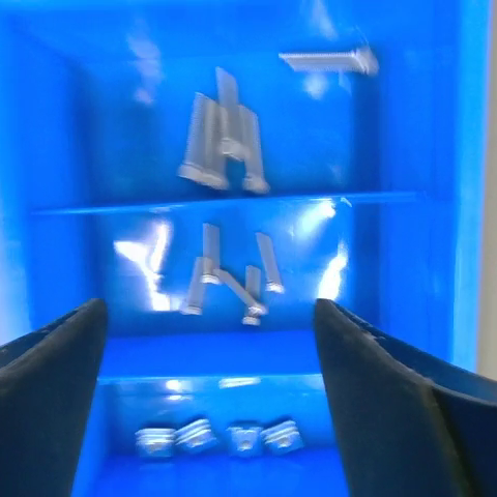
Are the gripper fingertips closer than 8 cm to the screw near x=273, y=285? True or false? false
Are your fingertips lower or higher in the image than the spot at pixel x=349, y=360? higher
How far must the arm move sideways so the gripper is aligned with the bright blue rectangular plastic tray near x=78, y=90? left by 7.7 cm
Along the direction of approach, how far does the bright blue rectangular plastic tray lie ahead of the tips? approximately 13.8 cm
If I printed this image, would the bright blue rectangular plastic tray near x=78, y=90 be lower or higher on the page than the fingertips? higher
